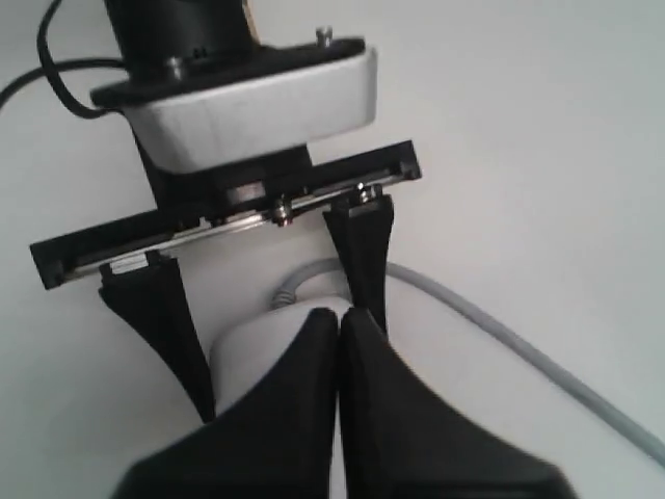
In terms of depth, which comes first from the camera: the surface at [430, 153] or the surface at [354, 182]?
The surface at [354, 182]
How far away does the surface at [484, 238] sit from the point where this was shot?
28.0cm
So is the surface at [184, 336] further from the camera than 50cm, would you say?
No
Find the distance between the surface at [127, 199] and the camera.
31.6cm
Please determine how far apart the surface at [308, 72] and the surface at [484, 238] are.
17.7cm
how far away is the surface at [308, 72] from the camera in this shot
13.4cm
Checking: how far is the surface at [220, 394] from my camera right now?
22.2cm
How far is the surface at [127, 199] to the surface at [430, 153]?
18.9cm
